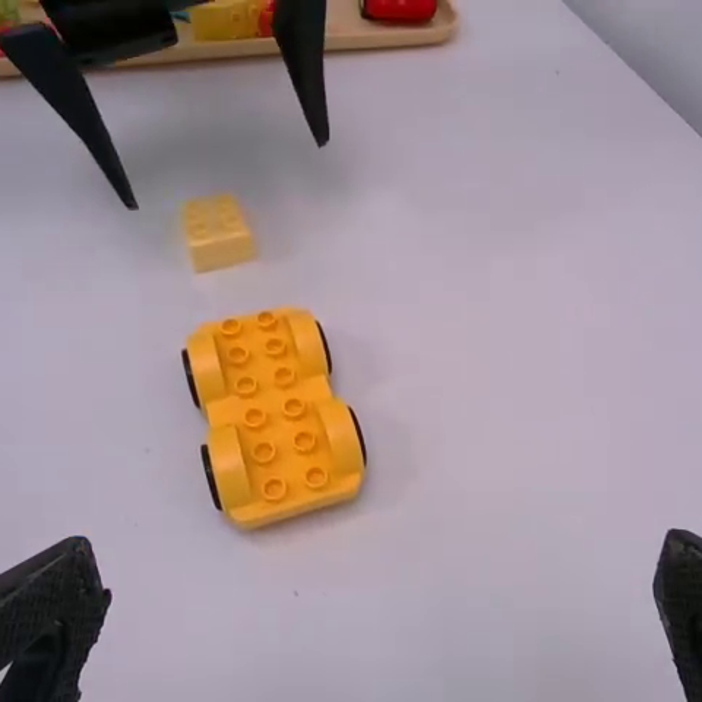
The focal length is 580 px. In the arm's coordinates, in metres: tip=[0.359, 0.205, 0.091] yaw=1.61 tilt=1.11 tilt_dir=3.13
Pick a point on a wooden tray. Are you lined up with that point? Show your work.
Wooden tray: at (351, 32)
Where the gripper would land if lowered straight down: (346, 684)
Error right in the image ≈ -0.009 m
Error up in the image ≈ 0.436 m
Image right, in the arm's axes = (cos(yaw), sin(yaw)) = (cos(1.61), sin(1.61)) = (-0.039, 0.999)
Image up, in the arm's axes = (-sin(yaw), cos(yaw)) = (-0.999, -0.039)
Move = error right * image right + error up * image up = -0.009 * (-0.039, 0.999) + 0.436 * (-0.999, -0.039) = (-0.435, -0.026) m
New position = tip + move = (0.359, 0.205) + (-0.435, -0.026) = (-0.076, 0.179) m
Length of the move = sqrt((-0.435)^2 + (-0.026)^2) = 0.436 m
Lined up (within 0.02 m)? 0.436 >= 0.02, so no
